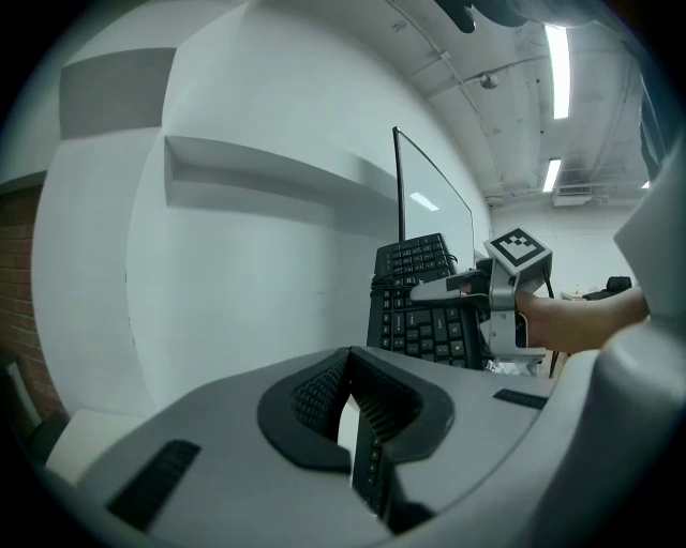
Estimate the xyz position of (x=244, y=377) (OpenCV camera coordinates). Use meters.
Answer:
(-0.049, 0.052, 0.064)

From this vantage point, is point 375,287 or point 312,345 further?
point 312,345

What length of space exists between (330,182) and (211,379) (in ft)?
2.731

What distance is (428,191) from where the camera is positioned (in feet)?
2.037

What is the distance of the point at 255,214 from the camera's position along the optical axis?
0.498 metres

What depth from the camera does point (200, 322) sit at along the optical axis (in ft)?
1.318

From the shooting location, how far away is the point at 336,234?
2.262 feet

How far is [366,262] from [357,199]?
306 millimetres

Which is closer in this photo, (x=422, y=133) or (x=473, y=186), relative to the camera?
(x=422, y=133)

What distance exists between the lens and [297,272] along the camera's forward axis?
0.598 meters

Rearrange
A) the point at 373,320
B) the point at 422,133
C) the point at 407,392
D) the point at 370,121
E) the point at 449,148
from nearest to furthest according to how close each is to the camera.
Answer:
the point at 407,392
the point at 373,320
the point at 370,121
the point at 422,133
the point at 449,148

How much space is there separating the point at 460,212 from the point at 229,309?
54.24 inches

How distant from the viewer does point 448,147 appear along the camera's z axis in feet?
4.635

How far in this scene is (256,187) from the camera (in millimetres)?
489

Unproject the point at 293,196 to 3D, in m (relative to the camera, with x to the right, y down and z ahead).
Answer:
(-0.194, -0.287, 0.570)

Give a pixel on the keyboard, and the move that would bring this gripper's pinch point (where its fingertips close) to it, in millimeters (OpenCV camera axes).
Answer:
[421, 304], offset (102, -6, 105)

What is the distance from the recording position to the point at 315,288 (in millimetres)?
645

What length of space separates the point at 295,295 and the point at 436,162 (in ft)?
5.037
